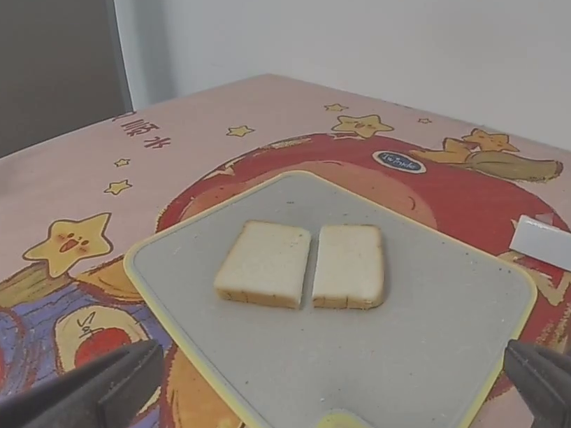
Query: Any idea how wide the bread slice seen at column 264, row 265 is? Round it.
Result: 6 centimeters
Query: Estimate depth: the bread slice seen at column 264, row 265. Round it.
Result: 24 centimeters
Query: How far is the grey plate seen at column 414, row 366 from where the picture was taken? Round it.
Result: 18 centimeters
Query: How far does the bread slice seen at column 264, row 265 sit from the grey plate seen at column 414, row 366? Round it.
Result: 12 centimeters
